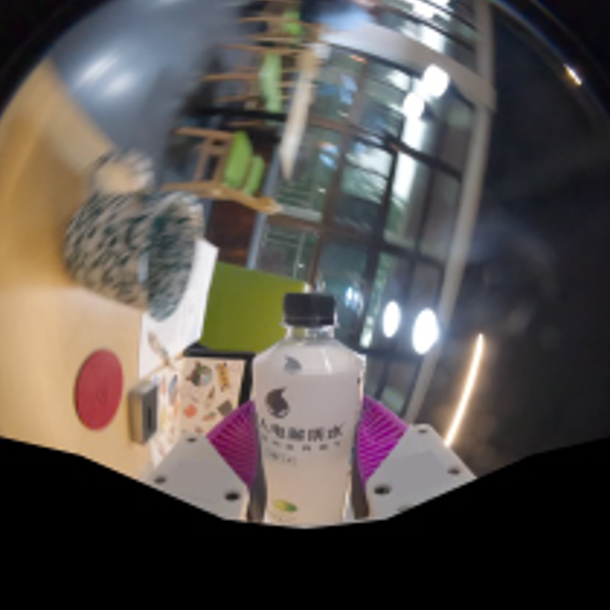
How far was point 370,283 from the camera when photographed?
289.2 cm

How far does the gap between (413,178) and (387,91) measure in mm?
1324

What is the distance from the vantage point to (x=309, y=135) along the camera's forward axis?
8.118 ft

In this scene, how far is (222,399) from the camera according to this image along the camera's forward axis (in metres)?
0.572

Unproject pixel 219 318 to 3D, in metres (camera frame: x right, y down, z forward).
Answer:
(-0.383, 0.060, 1.092)

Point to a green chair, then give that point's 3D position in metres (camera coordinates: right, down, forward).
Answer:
[251, 306], at (-0.238, 0.007, 1.109)

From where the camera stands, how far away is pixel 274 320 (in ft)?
3.704

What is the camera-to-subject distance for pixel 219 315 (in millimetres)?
1091

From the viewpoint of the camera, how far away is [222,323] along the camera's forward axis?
109.6cm

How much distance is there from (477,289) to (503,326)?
1.954 feet

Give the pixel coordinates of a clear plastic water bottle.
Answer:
(309, 411)

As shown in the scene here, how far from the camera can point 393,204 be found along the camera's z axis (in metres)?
2.733

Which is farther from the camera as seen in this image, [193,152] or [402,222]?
[402,222]

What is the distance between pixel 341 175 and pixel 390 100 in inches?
55.30

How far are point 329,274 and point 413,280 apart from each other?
1072 millimetres

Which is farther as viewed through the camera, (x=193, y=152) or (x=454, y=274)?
(x=454, y=274)

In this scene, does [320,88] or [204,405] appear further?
[320,88]

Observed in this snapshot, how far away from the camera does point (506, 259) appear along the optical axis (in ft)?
6.698

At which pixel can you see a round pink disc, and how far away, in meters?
[100, 384], 0.238 meters

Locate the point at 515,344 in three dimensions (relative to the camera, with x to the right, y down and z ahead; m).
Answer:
(2.057, 0.404, 1.798)
